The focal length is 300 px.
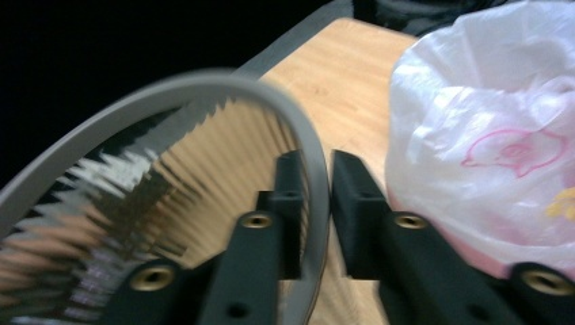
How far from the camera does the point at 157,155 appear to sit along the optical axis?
0.216 meters

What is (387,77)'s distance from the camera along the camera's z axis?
50.2 centimetres

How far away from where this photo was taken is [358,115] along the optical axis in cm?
47.2

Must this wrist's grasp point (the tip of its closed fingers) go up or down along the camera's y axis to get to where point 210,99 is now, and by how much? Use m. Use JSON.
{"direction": "up", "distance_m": 0.050}

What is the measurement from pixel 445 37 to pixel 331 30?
403 millimetres

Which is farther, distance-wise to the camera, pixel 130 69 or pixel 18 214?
pixel 130 69

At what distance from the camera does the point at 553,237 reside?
0.667 feet

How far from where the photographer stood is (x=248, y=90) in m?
0.171

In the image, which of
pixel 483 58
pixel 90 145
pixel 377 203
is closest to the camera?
pixel 377 203

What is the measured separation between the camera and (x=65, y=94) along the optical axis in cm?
103.6

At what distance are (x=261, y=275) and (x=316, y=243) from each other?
0.033 m

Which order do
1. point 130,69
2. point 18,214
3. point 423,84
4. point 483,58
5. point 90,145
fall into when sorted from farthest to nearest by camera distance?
point 130,69 → point 483,58 → point 423,84 → point 90,145 → point 18,214

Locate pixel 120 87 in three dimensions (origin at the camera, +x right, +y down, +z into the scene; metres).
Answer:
(-0.646, -0.296, 1.136)

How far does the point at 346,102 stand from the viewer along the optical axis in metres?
0.498

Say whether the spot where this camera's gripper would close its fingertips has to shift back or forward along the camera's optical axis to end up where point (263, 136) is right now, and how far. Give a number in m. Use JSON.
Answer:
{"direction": "forward", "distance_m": 0.083}

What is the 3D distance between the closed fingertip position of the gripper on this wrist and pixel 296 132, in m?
0.025

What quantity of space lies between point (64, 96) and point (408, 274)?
129.9 cm

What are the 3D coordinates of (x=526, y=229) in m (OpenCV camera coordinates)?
(0.170, 0.047, 0.206)

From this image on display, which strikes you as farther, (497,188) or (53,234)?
(497,188)

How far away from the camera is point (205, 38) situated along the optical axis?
4.103ft

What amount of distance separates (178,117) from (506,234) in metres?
0.252

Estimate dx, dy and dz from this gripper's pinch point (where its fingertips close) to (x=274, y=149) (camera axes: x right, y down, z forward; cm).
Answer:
(-1.7, -1.7, 8.5)

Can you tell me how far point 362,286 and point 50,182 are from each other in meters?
0.299

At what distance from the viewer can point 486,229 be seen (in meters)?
0.222

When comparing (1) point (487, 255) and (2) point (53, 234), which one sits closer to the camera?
(2) point (53, 234)

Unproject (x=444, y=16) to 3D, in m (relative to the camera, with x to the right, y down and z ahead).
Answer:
(0.777, -0.723, 1.438)

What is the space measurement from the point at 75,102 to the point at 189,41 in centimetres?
48.7
